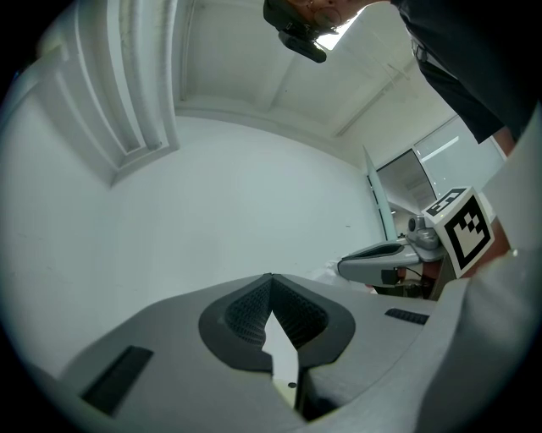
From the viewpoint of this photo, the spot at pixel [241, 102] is 1.74 metres away.
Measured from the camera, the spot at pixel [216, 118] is 1.44 metres away.
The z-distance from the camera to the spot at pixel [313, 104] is 1.99 metres.
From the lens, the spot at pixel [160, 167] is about 0.86 metres away.
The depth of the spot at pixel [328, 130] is 2.51 metres.
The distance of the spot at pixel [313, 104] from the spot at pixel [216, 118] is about 1.87 metres.
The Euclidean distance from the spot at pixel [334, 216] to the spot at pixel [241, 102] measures 2.33 metres.
